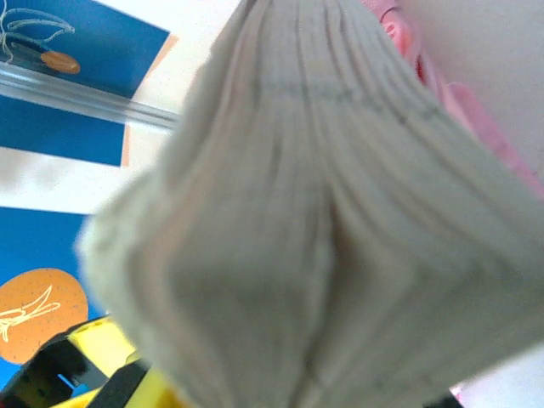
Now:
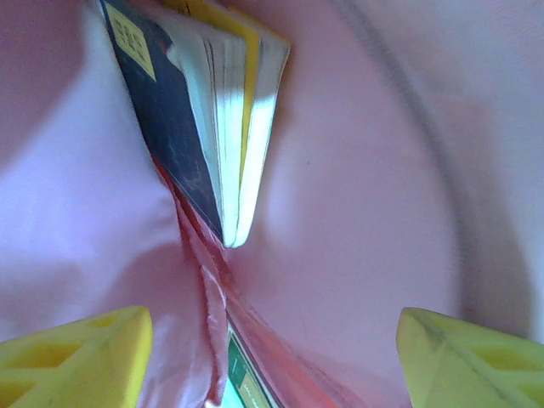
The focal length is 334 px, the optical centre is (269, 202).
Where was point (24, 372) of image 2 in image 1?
on the gripper
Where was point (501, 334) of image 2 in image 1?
on the gripper
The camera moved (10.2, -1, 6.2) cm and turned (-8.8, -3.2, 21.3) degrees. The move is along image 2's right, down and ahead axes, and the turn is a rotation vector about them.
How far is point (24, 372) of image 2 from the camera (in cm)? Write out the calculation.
Same point in image 1: it moves with the camera, so can't triangulate
Estimated depth ≈ 6.0 cm
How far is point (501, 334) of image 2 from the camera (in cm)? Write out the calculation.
Same point in image 1: it moves with the camera, so can't triangulate
Estimated depth ≈ 7.3 cm
